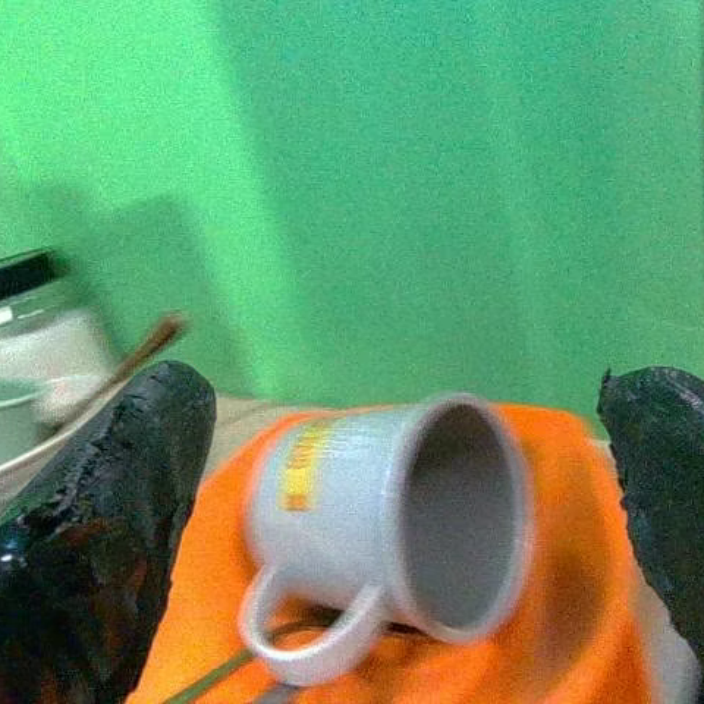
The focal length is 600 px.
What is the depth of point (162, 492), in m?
0.08
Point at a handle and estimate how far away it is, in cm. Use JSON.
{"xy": [329, 656], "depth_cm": 17.0}
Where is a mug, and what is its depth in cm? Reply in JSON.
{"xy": [390, 514], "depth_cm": 17.0}
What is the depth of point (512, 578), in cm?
20.2
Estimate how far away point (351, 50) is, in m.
0.30
